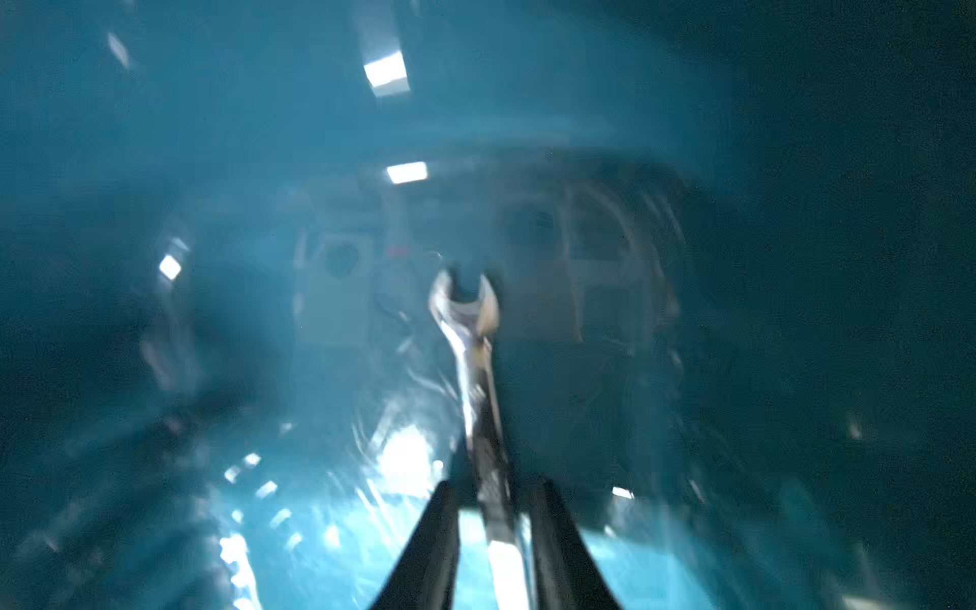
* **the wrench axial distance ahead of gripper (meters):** 0.009
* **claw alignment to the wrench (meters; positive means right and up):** -0.006, 0.048
